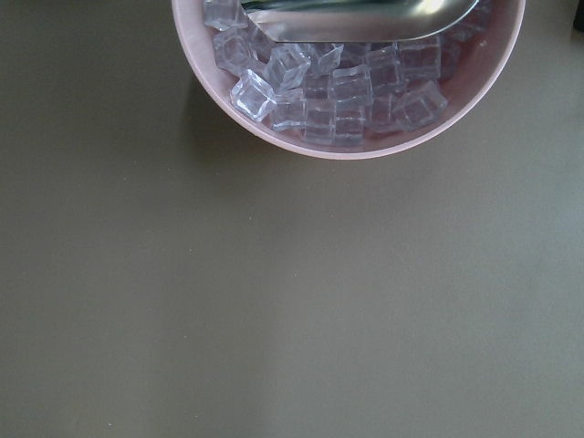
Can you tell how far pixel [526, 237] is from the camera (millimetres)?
About 321 mm.
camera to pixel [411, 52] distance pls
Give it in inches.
About 10.5 in.
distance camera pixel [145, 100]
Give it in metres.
About 0.332 m.
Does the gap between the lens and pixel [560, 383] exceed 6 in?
Yes.
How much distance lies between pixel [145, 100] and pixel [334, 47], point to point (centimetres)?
About 15.8 cm.
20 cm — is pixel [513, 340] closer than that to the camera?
No.
